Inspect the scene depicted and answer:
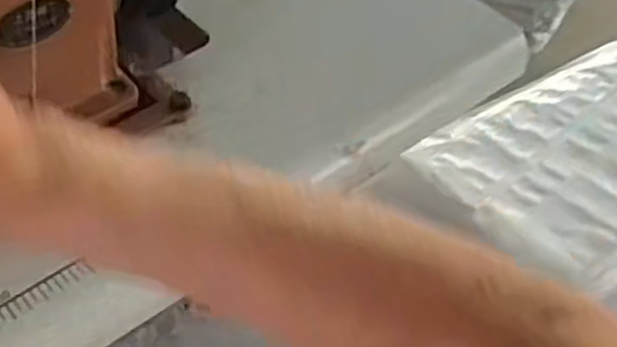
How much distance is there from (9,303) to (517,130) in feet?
2.072

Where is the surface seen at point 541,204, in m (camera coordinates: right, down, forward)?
(0.214, 0.029, 0.839)

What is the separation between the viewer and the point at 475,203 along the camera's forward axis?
32.41 inches

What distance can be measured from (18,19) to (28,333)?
0.566 feet

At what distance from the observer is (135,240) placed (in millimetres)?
287

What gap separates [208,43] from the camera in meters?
0.600

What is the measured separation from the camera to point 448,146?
2.880 feet

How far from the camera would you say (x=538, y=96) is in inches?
38.30

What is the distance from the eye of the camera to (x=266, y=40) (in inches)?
24.19

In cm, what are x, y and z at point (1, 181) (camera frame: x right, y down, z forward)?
(-10.6, 0.3, 27.2)

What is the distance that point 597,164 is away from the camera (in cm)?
90.3

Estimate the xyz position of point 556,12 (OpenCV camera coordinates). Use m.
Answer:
(0.478, -0.319, 1.763)

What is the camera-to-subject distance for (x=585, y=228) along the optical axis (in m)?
0.822

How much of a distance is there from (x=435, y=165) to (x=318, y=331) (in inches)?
21.98

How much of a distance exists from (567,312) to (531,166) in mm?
584

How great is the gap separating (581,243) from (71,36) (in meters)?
0.522

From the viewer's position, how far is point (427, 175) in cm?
84.9
